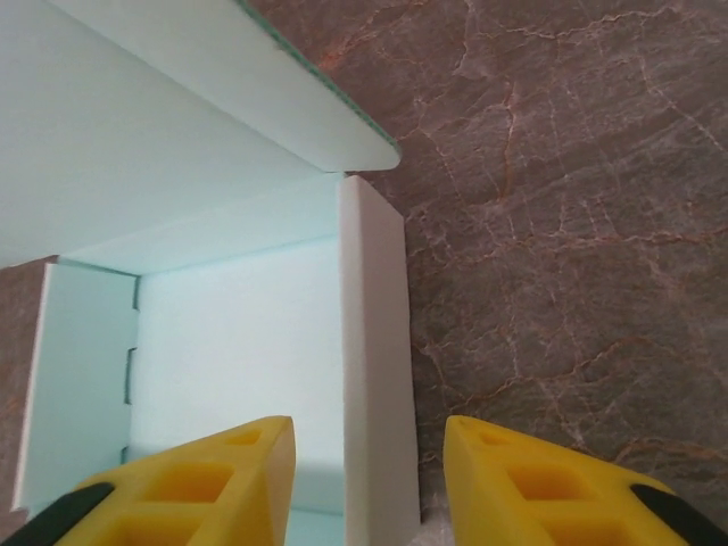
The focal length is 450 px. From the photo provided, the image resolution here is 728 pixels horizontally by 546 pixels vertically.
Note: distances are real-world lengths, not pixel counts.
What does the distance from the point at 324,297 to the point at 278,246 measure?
31 mm

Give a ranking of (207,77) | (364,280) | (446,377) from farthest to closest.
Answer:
1. (446,377)
2. (364,280)
3. (207,77)

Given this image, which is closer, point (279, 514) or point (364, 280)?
point (279, 514)

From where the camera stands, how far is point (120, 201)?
0.416ft

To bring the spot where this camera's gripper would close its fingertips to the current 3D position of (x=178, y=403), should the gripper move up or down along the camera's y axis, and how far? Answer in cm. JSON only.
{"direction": "down", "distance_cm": 2.4}

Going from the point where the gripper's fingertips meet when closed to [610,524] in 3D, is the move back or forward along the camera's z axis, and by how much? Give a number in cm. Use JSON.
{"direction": "back", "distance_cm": 3.5}

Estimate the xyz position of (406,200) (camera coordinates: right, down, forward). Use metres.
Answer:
(0.014, -0.025, 0.160)

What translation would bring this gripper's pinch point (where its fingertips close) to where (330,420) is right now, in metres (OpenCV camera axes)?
(-0.014, 0.018, 0.064)

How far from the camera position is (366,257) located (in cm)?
11.8

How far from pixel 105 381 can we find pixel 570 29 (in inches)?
9.18

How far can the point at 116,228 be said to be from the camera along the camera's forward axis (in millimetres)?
150

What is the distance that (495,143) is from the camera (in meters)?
0.148

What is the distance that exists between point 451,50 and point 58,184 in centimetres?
13.4

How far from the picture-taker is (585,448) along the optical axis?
11.9 cm

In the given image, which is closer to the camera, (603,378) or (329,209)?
(603,378)

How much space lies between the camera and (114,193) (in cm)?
12.1

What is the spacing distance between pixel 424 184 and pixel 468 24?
0.202ft

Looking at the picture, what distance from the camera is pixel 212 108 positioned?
83mm

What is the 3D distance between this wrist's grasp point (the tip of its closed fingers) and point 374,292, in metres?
0.040

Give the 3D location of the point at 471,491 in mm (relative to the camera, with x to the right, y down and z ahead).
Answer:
(17, 37, 74)

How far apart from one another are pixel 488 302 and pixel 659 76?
81 mm

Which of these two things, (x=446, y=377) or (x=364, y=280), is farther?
(x=446, y=377)

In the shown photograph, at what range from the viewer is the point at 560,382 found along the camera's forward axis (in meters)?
0.125

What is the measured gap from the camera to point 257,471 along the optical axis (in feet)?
0.224

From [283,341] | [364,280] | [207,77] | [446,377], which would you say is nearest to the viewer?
[207,77]

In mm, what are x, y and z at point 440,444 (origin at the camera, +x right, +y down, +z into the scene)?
(22, 54, 138)

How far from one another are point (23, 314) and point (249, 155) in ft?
0.874
